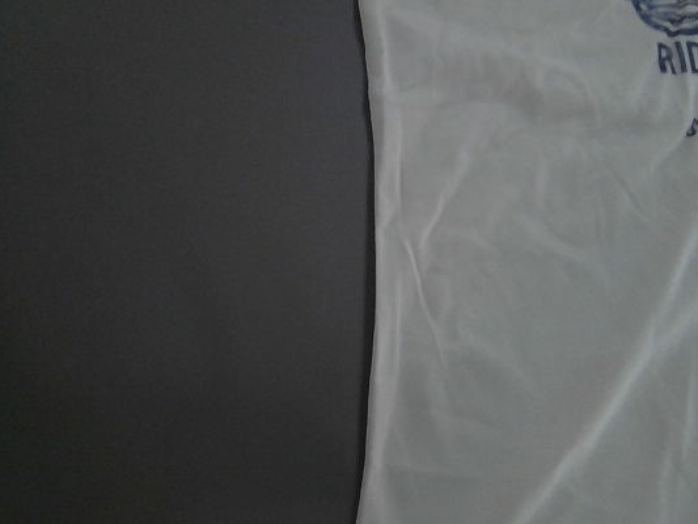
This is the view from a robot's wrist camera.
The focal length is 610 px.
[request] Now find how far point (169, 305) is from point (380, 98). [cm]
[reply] Roughly 11.5 cm
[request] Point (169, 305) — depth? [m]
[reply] Roughly 0.224 m
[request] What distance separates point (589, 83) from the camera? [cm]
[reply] Roughly 25.4 cm
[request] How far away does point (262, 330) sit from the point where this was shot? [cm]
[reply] Roughly 22.8 cm
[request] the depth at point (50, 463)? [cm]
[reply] Roughly 20.7 cm
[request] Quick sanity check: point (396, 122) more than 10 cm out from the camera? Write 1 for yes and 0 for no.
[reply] 1
